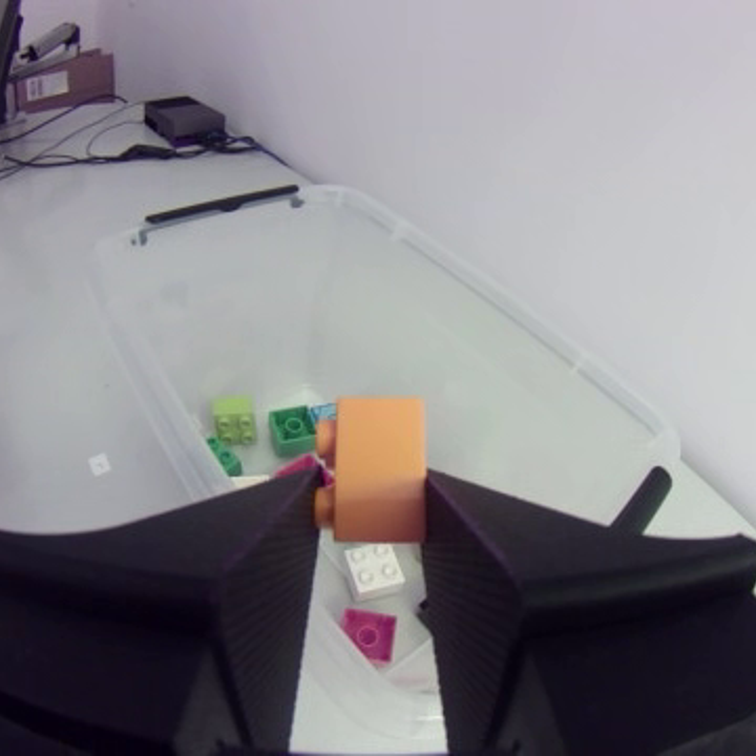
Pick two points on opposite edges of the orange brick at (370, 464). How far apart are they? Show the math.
True size ≈ 3.1 cm
Edge pixels: (370, 397), (370, 542)
Apparent size = 542 − 397 = 145 px
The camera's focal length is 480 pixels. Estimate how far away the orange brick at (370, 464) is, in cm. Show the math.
Distance from the camera = focal length × true size ÷ apparent size = 480 × 3.1 ÷ 145 = 10.3 cm
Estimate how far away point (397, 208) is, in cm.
66.3
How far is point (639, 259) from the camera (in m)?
0.43
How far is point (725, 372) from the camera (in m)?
0.39
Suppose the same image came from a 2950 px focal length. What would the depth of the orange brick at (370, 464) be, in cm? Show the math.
Distance from the camera = focal length × true size ÷ apparent size = 2950 × 3.1 ÷ 145 = 63.1 cm
